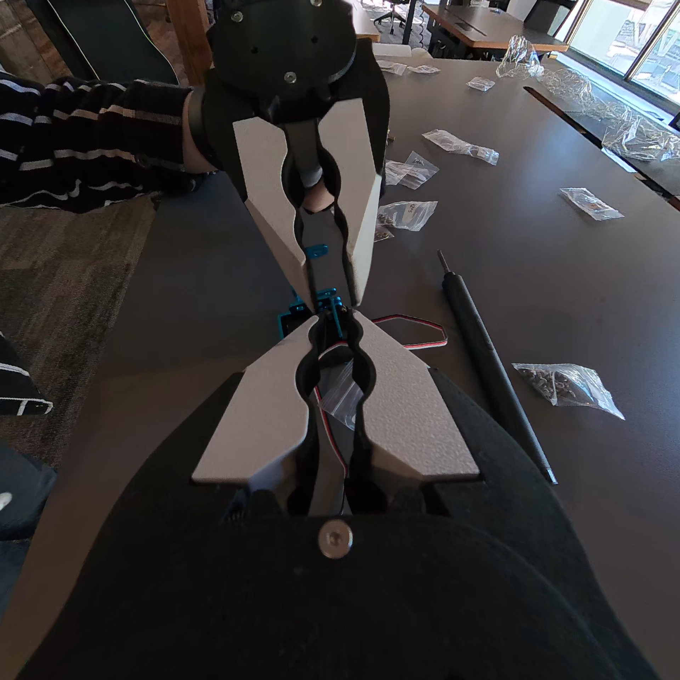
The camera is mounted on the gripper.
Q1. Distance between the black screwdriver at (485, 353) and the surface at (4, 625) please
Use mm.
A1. Estimated: 273 millimetres.

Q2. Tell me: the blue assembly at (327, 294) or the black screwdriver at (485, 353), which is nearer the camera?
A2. The blue assembly, by the look of it.

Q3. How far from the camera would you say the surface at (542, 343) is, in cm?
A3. The camera is 21.8 centimetres from the surface at (542, 343).

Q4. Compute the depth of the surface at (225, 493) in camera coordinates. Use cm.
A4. I'd estimate 6.1 centimetres.

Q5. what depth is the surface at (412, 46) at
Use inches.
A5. About 148.5 inches.

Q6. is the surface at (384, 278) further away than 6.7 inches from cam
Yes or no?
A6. Yes

